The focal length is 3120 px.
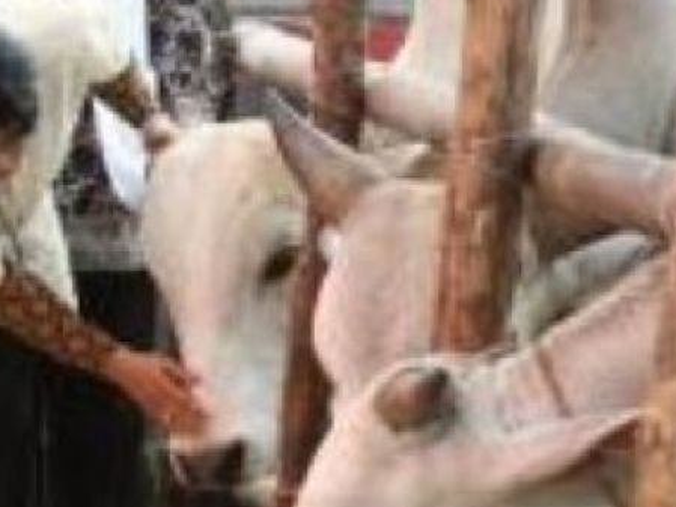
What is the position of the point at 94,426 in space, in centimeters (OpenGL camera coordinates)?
(-47, -33, -606)

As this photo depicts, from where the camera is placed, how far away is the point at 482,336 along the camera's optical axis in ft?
12.7

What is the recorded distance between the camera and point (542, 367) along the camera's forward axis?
3532 mm

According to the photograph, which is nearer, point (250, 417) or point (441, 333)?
point (441, 333)

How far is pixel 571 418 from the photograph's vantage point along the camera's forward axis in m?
3.46

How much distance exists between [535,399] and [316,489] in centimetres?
28

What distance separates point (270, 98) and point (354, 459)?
1.33m

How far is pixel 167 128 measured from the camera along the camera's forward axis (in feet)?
18.8

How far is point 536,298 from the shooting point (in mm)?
4249

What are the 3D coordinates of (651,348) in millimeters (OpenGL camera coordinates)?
(349, -106, -3460)

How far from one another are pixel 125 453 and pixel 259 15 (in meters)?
1.79

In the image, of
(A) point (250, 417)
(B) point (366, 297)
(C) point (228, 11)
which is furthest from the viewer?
(C) point (228, 11)

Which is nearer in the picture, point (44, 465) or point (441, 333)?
point (441, 333)

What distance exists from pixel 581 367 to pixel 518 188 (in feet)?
1.48

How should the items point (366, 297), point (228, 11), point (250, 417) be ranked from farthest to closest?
1. point (228, 11)
2. point (250, 417)
3. point (366, 297)

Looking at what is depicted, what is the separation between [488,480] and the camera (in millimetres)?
3392

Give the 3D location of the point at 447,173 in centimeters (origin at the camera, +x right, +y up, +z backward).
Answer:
(14, 10, -404)

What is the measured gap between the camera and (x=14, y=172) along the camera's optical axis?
540 centimetres

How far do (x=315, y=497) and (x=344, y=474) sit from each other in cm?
4

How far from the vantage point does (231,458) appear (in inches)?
213

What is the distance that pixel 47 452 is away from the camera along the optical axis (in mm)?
6126

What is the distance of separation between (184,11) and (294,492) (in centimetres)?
165
